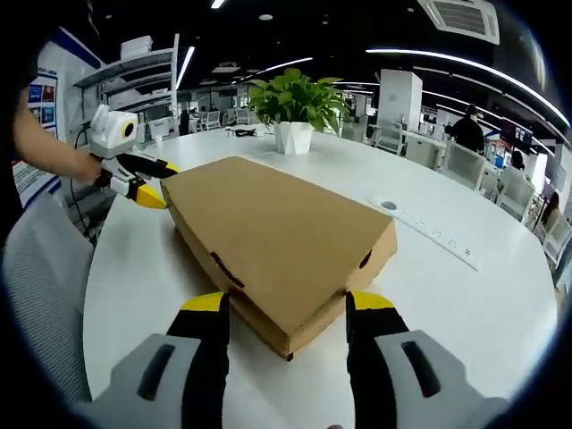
pixel (217, 206) z-depth (mm): 178
measured depth of pixel (184, 231) (mm): 177
further back: pixel (228, 210) or pixel (433, 110): pixel (433, 110)
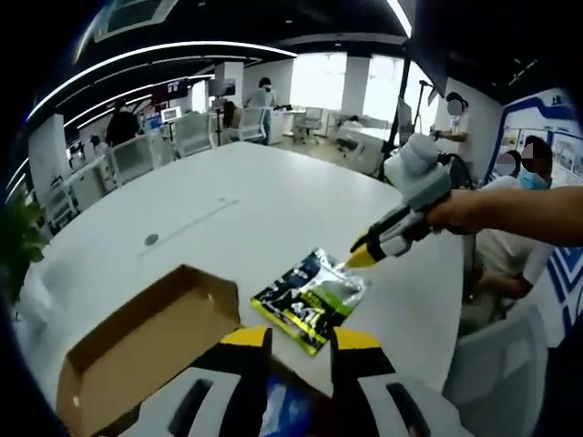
pixel (386, 254) z-depth (mm): 227
measured depth of pixel (307, 342) (mm): 223
further back: pixel (455, 218) or pixel (288, 324): pixel (288, 324)
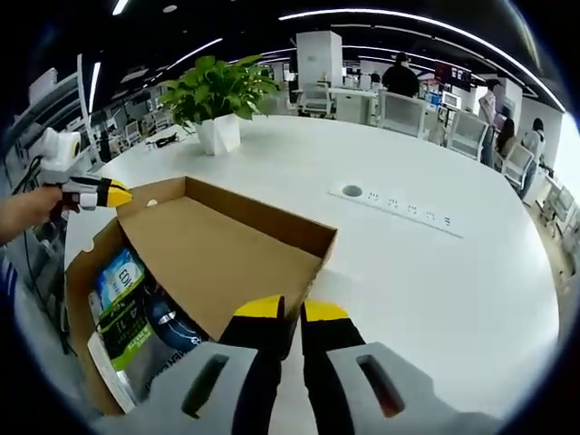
pixel (444, 142) z-depth (mm): 1561
measured depth of pixel (419, 267) (mm): 222
further back: pixel (428, 324) or pixel (288, 56): pixel (288, 56)
